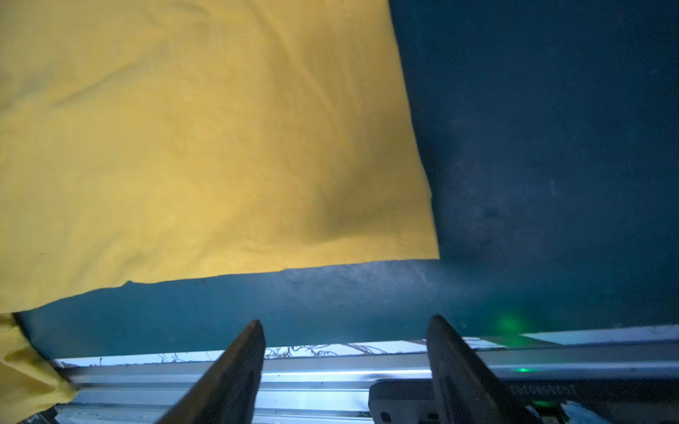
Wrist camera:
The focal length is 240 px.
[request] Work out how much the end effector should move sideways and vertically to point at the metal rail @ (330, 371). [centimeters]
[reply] left 0.4cm, down 8.3cm
